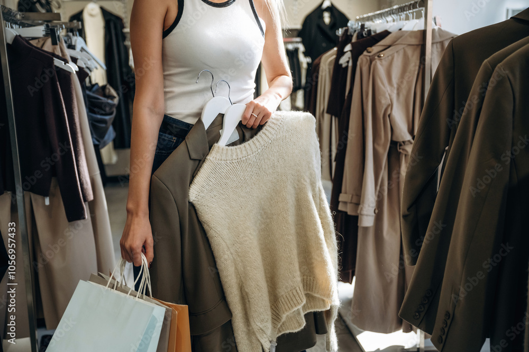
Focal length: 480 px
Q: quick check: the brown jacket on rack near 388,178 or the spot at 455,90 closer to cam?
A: spot at 455,90
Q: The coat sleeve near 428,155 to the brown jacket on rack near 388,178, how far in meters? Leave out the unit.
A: 0.63
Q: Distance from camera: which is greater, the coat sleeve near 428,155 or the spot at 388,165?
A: spot at 388,165
